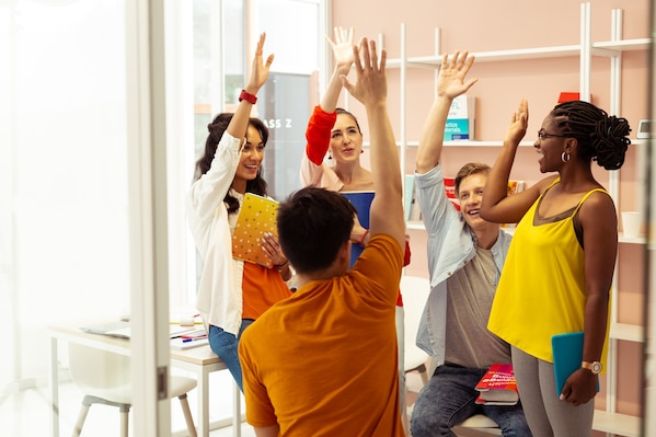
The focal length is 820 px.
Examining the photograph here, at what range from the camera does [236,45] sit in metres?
5.15

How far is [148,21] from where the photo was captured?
5.50 ft

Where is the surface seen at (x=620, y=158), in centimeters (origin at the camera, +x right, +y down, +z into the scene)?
(83, -17, 231)

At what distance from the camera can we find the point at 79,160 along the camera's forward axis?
1902 millimetres

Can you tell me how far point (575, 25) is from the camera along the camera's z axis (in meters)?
3.95

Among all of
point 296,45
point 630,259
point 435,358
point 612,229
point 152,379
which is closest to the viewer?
point 152,379

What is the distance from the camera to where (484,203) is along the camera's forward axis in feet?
8.68

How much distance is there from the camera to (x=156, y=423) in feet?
5.68

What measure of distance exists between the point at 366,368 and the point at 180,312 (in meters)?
1.97

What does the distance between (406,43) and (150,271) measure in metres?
3.21

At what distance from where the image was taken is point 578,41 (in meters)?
3.93

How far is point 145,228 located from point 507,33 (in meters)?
2.96

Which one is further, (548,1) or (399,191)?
(548,1)

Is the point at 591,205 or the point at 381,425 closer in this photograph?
the point at 381,425

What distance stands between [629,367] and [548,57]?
1.53 metres

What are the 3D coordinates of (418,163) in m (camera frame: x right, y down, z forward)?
(0.30, -0.18, 2.72)

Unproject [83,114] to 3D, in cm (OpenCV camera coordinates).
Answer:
(-56, -24, 187)

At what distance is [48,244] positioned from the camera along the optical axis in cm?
202

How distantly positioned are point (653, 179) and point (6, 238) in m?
1.69

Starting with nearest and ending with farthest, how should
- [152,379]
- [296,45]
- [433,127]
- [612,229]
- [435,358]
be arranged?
[152,379] → [612,229] → [433,127] → [435,358] → [296,45]

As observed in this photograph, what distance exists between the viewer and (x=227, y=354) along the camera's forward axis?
2800 mm

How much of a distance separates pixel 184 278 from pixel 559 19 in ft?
8.62
